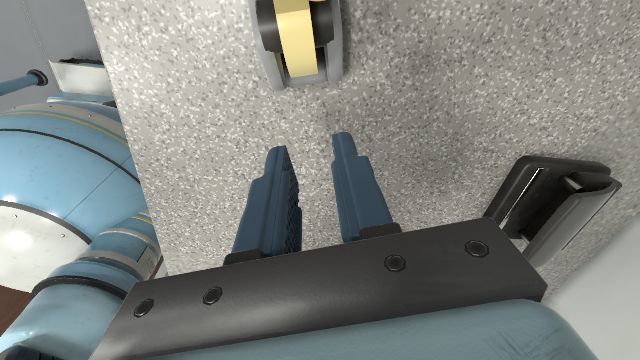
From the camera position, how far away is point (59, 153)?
1.886 feet

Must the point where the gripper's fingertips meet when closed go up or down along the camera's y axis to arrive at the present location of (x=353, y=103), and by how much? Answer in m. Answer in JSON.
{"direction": "up", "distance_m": 0.061}

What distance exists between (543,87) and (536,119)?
0.033 metres

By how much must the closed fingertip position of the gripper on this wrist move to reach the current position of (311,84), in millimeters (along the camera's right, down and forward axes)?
(-4, -75, 87)

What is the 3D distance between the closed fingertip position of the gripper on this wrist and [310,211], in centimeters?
17.9

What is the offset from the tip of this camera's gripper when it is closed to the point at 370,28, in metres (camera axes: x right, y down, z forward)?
(0.044, -0.112, 0.064)

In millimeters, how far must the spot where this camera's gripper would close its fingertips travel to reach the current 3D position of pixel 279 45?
83

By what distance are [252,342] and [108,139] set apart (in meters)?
0.779

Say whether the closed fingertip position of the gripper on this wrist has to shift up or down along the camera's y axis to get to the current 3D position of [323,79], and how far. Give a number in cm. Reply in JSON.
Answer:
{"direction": "up", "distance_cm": 7.1}

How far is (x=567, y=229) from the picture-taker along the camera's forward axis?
0.263m

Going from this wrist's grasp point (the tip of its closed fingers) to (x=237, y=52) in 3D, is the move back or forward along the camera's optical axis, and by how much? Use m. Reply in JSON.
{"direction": "forward", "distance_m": 0.070}

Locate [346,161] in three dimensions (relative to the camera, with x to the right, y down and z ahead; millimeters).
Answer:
(12, -8, 116)

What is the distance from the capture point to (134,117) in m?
0.250

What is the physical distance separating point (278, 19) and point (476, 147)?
0.239 metres

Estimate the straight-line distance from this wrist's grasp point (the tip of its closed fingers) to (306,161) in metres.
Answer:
0.133

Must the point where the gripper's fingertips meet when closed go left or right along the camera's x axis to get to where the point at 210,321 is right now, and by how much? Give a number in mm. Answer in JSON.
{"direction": "left", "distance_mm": 20}

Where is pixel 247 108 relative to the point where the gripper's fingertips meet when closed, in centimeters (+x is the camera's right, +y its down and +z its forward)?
(-6.4, -5.6, 9.7)

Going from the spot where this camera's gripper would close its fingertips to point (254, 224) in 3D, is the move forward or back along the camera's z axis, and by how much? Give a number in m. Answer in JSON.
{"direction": "back", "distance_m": 0.057}

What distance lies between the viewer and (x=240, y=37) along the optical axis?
0.217m

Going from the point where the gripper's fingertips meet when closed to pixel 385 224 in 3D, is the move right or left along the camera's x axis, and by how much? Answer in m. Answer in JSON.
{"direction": "right", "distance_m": 0.023}
